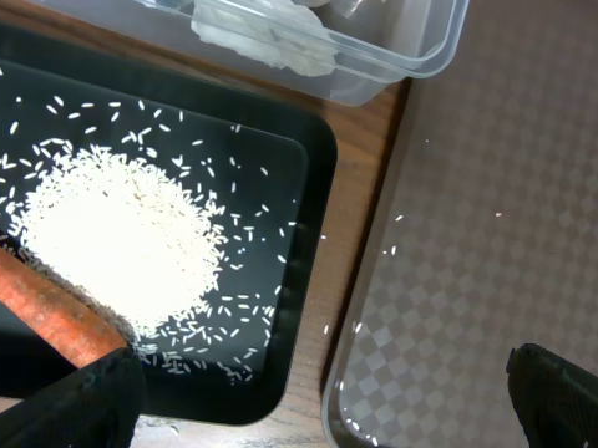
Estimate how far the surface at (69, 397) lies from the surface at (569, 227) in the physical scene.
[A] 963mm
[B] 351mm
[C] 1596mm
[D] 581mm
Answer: [B]
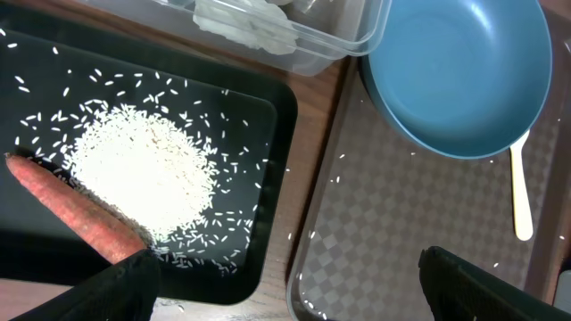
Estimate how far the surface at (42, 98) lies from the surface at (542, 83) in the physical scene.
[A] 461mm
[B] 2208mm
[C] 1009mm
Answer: [A]
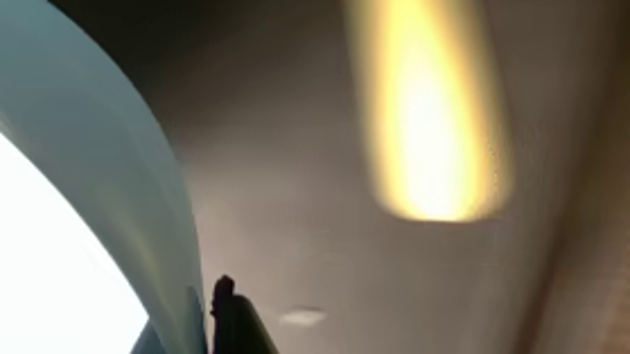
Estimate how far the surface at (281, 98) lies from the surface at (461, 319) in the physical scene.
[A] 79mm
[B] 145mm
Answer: [A]
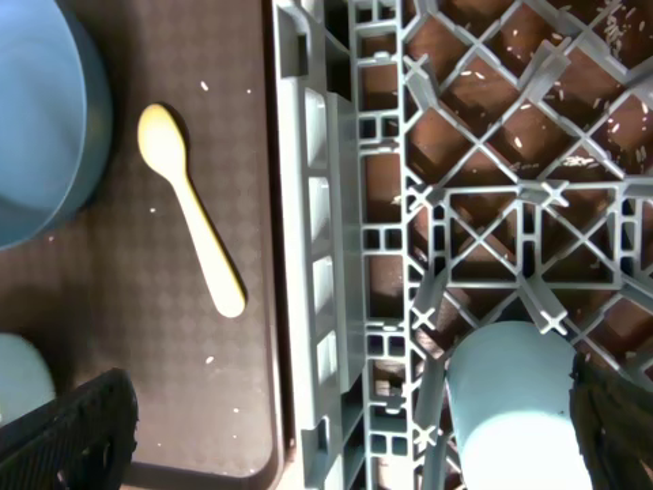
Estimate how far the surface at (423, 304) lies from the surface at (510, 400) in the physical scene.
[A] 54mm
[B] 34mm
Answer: [A]
